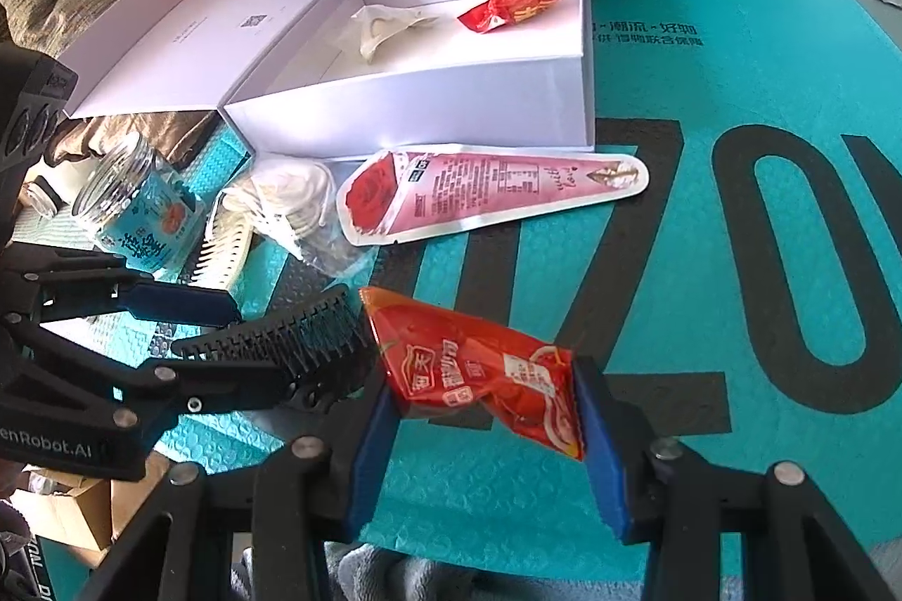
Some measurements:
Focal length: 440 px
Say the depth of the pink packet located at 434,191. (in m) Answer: About 0.200 m.
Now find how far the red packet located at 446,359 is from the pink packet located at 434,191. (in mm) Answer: About 114 mm, straight-line.
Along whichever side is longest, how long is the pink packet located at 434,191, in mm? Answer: close to 143 mm
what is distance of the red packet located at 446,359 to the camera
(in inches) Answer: Close to 4.0 in.
